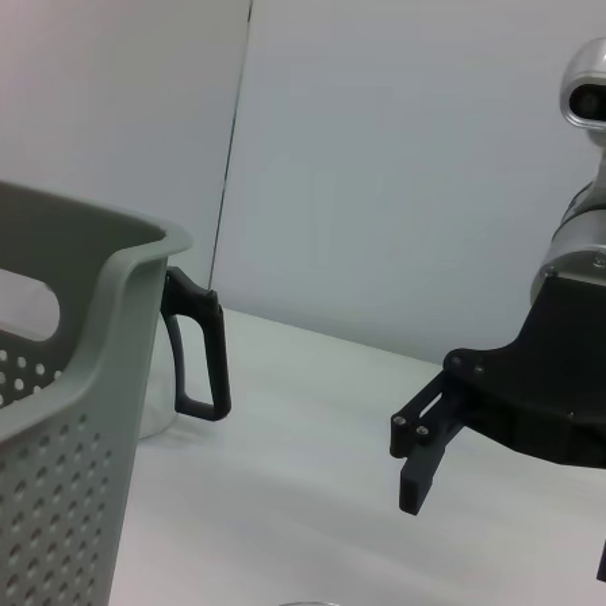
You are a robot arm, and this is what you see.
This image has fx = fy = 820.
> how long is the black handle at (x=185, y=298)
I need it in m. Leave out the unit.
0.105
> camera to the black handle at (x=185, y=298) distance pls
I need it in m. Leave out the unit.
0.555
